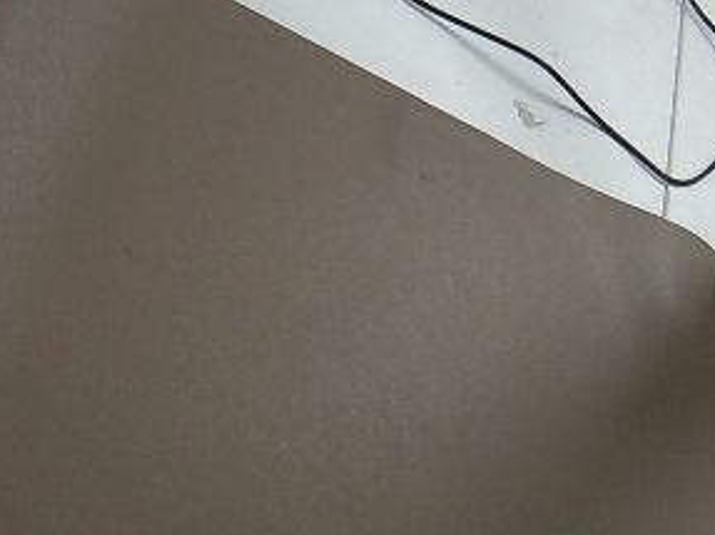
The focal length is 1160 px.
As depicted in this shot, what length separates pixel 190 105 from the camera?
410 millimetres

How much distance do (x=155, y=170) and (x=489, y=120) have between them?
0.275 meters

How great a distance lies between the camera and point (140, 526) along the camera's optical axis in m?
0.337

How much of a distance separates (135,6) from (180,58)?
0.93 inches

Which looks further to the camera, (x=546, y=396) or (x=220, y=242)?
(x=546, y=396)

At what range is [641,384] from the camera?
0.453 meters

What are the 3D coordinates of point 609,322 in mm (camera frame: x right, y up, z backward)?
(100, -22, -458)

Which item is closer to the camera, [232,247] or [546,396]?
[232,247]

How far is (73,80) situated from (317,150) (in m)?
0.088

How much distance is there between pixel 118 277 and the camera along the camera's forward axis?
369 millimetres

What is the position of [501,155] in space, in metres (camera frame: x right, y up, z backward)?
(0.058, 0.045, -0.469)

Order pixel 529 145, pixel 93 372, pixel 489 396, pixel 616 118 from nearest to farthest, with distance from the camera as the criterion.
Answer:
pixel 93 372 < pixel 489 396 < pixel 529 145 < pixel 616 118

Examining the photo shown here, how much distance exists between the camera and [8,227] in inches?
14.16

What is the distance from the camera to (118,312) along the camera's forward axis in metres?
0.364

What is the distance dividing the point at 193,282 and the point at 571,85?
354mm

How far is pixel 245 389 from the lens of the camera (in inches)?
14.67

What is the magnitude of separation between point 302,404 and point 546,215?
0.471 feet

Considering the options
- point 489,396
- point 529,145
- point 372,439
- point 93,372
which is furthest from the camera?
point 529,145

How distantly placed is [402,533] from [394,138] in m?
0.154

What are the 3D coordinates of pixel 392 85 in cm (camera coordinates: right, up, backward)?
(1.4, 7.0, -45.7)

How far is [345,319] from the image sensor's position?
1.317 ft

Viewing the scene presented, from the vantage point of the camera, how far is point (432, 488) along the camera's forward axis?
1.274 ft

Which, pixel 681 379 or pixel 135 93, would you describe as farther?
pixel 681 379
